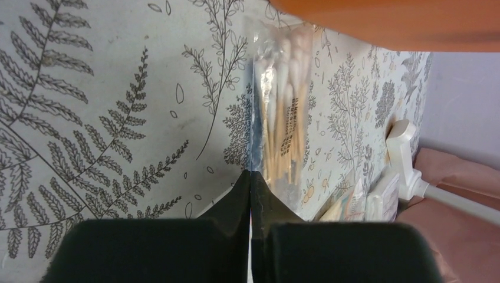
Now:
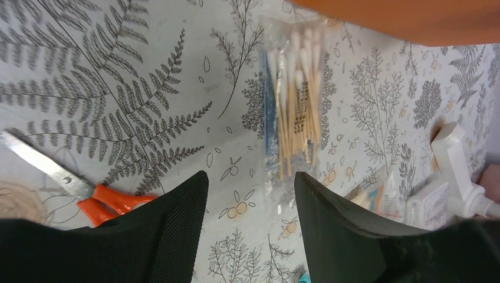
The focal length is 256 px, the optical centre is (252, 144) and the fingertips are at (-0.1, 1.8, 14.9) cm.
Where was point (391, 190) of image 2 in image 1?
[358, 192]
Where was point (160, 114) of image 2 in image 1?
[120, 170]
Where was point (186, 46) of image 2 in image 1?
[151, 72]
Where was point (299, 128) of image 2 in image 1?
[285, 150]
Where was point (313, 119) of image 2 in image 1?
[298, 138]
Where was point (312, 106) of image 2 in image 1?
[299, 123]
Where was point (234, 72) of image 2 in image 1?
[214, 99]
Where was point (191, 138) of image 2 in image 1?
[164, 191]
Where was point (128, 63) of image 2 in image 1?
[64, 107]
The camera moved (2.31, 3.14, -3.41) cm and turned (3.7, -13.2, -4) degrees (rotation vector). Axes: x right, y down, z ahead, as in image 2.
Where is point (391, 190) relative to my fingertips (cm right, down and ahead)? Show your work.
Match in image 1: (358, 192)
Lens distortion: small
Without the rotation = (358, 192) rotated by (-3.7, 13.2, 4) degrees = (433, 228)
Parallax in x = 433 - 391 = 42 px
Pixels from centre = 433 - 252 = 181 px
Depth = (focal length · move right - pixels from centre · move ahead) / parallax = (256 · 2.31 - 181 · (-3.41)) / 42 = (591.36 - (-617.21)) / 42 = 1208.57 / 42 = 28.8 cm
Right of the camera ≈ 15.8 cm
Down from the camera ≈ 5.3 cm
From the fingertips = (right, down, depth) - fingertips = (15.8, 5.3, 28.8) - (-0.1, 1.8, 14.9) = (15.9, 3.5, 13.9) cm
Between the fingers? no
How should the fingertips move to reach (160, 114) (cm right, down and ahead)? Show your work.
Match in image 1: (120, 170)
Lens distortion: small
Without the rotation = (120, 170) rotated by (-3.7, 13.2, 4) degrees = (185, 177)
Parallax in y = 177 - 114 = 63 px
Pixels from centre = 177 - 144 = 33 px
Depth = (focal length · move down - pixels from centre · move ahead) / parallax = (256 · 3.14 - 33 · (-3.41)) / 63 = (803.84 - (-112.53)) / 63 = 916.37 / 63 = 14.5 cm
Right of the camera = (x - centre x) · depth / focal length = (160 - 252) · 14.5 / 256 = -5.2 cm
Down from the camera = (y - centre y) · depth / focal length = (114 - 144) · 14.5 / 256 = -1.7 cm
From the fingertips = (right, down, depth) - fingertips = (-5.2, -1.7, 14.5) - (-0.1, 1.8, 14.9) = (-5.1, -3.5, -0.4) cm
Between the fingers? no
